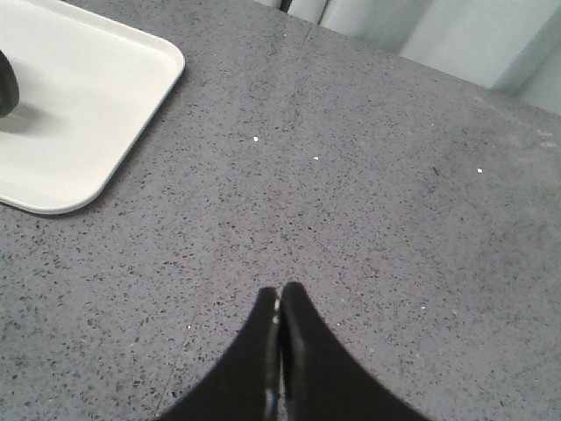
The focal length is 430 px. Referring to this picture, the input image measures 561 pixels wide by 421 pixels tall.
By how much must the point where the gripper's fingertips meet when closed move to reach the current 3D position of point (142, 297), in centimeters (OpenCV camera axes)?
(-8.9, 3.0, 16.0)

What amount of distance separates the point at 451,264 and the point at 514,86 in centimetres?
33.4

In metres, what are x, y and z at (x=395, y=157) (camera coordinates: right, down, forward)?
(0.116, -0.042, 0.425)

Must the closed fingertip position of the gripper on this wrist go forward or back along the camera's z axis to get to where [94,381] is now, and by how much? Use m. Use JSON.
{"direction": "forward", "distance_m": 0.124}

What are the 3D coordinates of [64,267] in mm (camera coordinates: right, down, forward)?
(-135, 43, 276)

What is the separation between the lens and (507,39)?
1.686 feet

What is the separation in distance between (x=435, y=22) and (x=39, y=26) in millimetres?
444

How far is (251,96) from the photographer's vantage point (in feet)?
1.400

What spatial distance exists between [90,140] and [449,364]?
31.3cm

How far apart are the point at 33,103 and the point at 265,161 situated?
19.2cm

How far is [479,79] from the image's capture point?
55.9 centimetres

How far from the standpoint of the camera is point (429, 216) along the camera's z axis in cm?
38.7

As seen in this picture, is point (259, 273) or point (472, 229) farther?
point (472, 229)

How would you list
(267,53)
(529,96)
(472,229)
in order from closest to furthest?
(472,229), (267,53), (529,96)

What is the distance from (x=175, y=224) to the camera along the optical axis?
1.035ft

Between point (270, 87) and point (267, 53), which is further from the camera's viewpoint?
point (267, 53)

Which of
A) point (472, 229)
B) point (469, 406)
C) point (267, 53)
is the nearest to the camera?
point (469, 406)

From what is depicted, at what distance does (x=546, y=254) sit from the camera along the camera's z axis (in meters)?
0.394

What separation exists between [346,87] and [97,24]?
0.856 feet

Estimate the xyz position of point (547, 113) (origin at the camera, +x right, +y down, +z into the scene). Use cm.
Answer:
(34.1, -11.0, 55.1)

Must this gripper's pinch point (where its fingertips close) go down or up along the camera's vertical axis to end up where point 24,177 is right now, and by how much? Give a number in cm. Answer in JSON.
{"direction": "up", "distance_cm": 4.8}

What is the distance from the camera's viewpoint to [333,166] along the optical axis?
1.298 ft

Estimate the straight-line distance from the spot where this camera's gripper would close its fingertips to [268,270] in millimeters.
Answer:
196

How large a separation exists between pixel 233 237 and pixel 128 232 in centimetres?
7.4

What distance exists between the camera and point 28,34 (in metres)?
0.396

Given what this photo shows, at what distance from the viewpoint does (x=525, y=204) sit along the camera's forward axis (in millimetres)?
431

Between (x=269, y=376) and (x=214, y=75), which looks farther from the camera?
(x=214, y=75)
